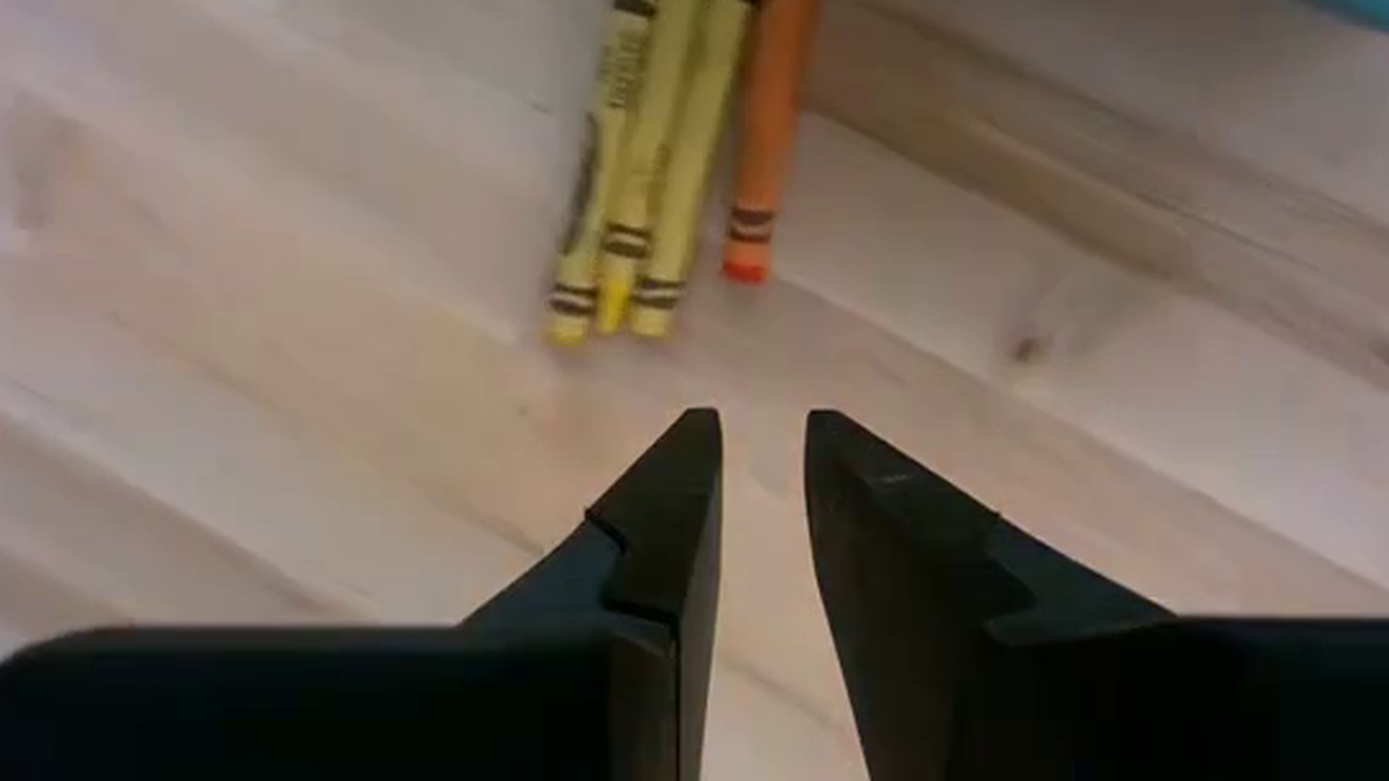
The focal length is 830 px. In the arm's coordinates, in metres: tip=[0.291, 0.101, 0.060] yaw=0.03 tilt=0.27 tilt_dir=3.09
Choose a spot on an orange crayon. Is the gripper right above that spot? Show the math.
Orange crayon: pixel (795, 11)
Where the gripper would land: (840, 303)
Error right in the image ≈ -0.011 m
Error up in the image ≈ 0.056 m
Image right, in the arm's axes = (cos(yaw), sin(yaw)) = (cos(0.03), sin(0.03)) = (1.000, 0.030)
Image up, in the arm's axes = (-sin(yaw), cos(yaw)) = (-0.030, 1.000)
Move = error right · image right + error up · image up = -0.011 · (1.000, 0.030) + 0.056 · (-0.030, 1.000) = (-0.013, 0.056) m
Target = tip + move = (0.291, 0.101) + (-0.013, 0.056) = (0.278, 0.157) m
Length of the move = √((-0.013)² + 0.056²) = 0.057 m
Lined up (within 0.02 m)? 0.057 ≥ 0.02, so no
